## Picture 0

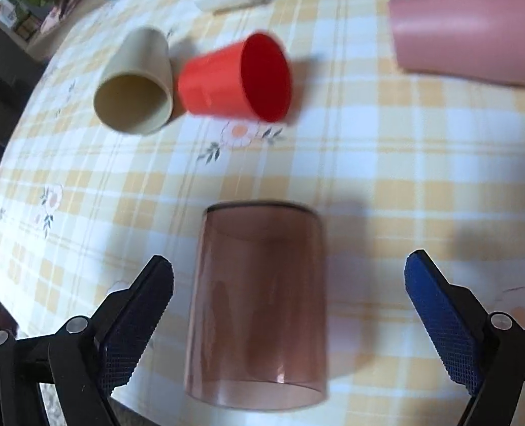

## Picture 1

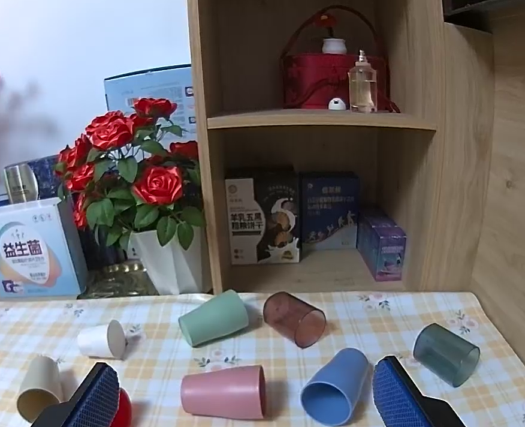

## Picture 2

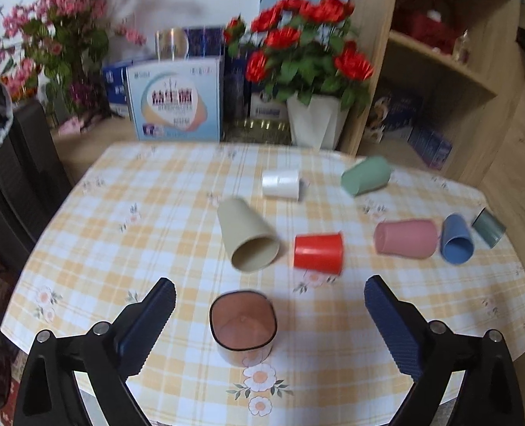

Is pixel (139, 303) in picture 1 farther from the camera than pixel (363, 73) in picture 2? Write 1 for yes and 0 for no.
1
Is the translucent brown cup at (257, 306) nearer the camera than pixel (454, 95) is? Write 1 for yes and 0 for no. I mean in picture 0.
1
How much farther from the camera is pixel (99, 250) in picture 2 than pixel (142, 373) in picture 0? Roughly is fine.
14 cm
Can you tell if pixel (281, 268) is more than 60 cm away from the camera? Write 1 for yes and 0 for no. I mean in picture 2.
0
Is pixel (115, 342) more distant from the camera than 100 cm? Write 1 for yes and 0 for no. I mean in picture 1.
0
